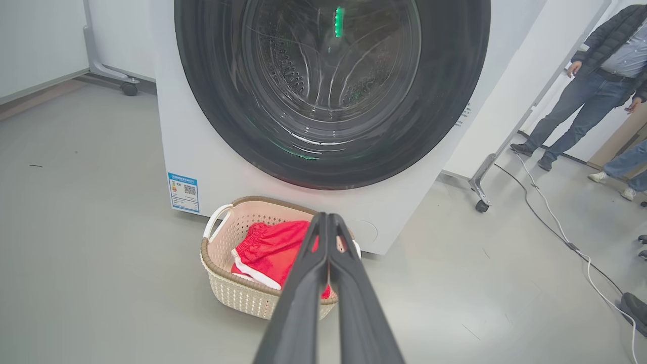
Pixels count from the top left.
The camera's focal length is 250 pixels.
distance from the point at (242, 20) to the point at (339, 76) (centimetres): 17
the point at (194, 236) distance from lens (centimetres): 57
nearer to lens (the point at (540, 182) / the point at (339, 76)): point at (339, 76)
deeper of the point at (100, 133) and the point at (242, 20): point at (100, 133)
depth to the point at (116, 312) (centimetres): 40
